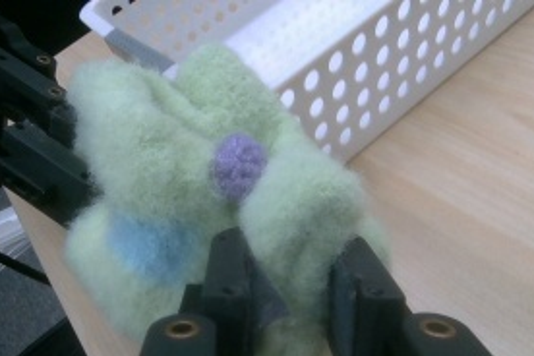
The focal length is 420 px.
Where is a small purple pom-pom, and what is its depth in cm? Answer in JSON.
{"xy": [238, 167], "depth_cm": 9.4}
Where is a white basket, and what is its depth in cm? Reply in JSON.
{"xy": [353, 57], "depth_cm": 19.2}
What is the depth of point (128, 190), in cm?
9.3
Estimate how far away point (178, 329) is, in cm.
6.6
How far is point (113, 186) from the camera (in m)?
0.10
